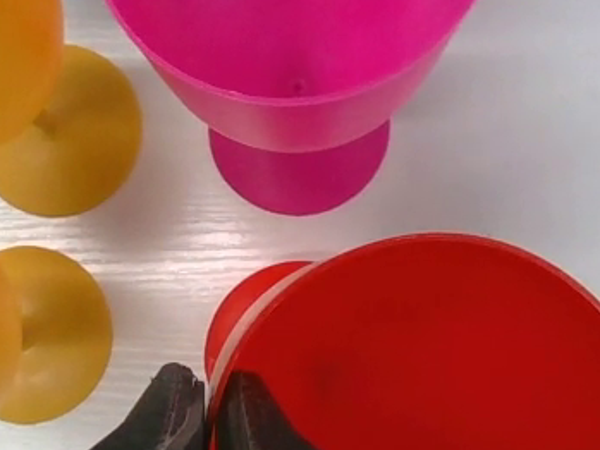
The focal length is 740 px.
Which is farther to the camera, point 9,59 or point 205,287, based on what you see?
point 205,287

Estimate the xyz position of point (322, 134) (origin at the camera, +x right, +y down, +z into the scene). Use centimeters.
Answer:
(0.5, -2.0, 17.4)

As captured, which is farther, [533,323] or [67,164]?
[67,164]

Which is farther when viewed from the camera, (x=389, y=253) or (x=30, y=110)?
(x=30, y=110)

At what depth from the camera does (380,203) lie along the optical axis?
0.311 m

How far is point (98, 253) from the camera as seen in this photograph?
307mm

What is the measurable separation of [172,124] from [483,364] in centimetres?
20.8

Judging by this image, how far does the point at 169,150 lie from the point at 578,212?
0.168m

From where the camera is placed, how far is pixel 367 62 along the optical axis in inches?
9.56

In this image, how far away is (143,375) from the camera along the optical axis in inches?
11.83

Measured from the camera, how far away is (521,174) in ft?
1.027

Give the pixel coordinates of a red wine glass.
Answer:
(463,380)

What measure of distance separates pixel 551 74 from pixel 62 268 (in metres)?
0.216

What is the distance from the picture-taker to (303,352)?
0.137 m

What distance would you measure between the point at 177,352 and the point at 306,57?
0.129m

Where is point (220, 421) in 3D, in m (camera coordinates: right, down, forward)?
(-0.012, 0.031, 0.113)

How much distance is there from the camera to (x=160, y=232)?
0.308 meters

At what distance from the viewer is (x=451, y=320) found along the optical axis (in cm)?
13.8
